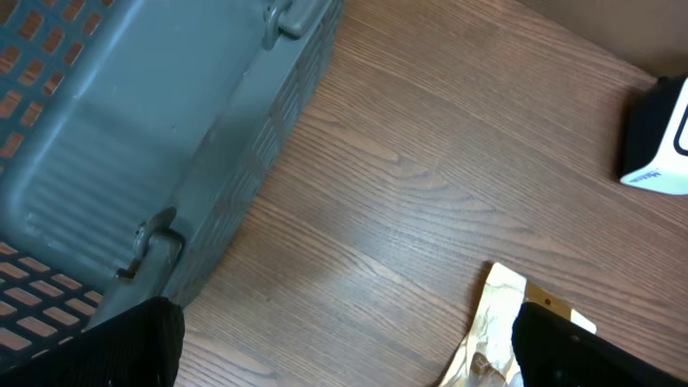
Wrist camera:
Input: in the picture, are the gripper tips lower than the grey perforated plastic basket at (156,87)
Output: yes
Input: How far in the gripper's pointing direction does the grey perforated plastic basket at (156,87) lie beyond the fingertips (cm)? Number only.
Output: 33.4
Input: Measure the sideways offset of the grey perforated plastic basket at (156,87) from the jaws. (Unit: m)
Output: 0.213 to the left
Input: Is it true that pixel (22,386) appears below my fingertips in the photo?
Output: yes
